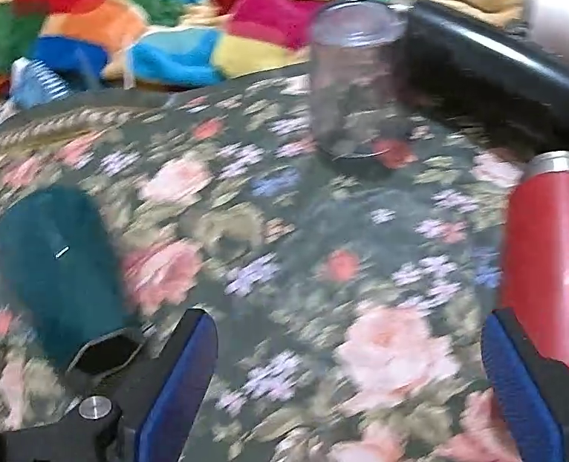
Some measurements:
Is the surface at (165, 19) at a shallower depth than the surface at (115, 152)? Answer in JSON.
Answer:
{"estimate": false}
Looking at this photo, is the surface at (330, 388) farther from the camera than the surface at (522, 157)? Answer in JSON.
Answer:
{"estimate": false}
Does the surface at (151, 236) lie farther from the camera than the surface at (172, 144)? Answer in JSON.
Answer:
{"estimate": false}
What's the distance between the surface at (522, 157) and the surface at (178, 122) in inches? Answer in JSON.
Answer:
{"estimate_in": 9.9}
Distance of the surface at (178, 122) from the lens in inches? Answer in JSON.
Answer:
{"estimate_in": 13.4}
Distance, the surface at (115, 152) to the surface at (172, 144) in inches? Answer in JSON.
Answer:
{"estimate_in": 2.0}
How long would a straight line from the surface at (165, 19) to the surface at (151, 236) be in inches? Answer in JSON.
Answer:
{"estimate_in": 19.7}
